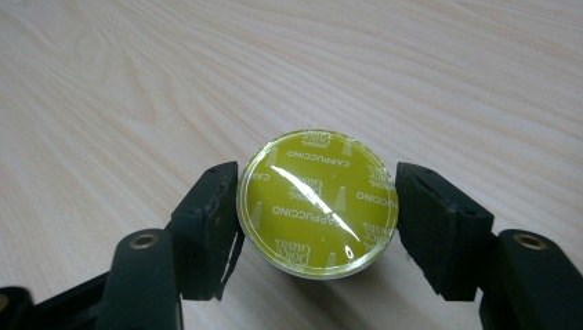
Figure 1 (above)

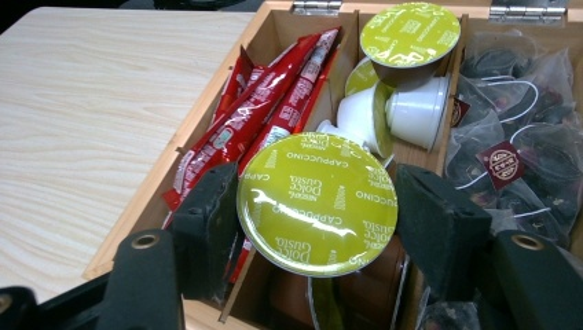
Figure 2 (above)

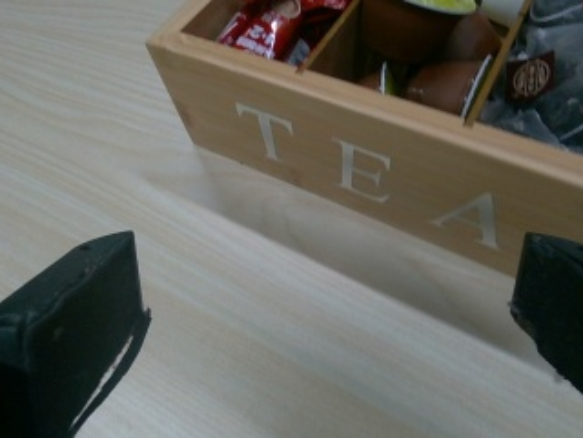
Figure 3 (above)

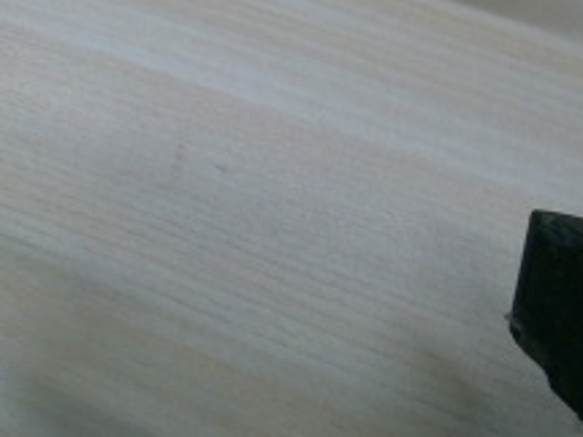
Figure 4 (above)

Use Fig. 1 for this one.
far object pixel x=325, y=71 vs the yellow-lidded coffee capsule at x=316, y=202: Pixel x=325, y=71
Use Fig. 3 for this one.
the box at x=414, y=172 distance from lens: 16.7 cm
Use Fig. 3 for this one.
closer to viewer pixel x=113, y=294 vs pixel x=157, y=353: Pixel x=113, y=294
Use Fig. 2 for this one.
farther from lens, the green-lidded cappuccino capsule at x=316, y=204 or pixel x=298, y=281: Pixel x=298, y=281
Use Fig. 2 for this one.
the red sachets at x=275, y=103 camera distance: 18.2 cm
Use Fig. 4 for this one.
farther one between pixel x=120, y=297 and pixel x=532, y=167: Pixel x=532, y=167
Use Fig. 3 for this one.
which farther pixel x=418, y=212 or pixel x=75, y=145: Pixel x=75, y=145
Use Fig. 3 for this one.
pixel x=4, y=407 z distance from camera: 5.7 cm
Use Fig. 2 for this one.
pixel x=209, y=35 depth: 36.7 cm
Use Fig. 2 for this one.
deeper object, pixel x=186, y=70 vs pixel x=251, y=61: Pixel x=186, y=70
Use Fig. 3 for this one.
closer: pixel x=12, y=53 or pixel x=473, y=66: Pixel x=473, y=66
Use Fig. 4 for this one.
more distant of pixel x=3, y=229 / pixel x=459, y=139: Pixel x=459, y=139
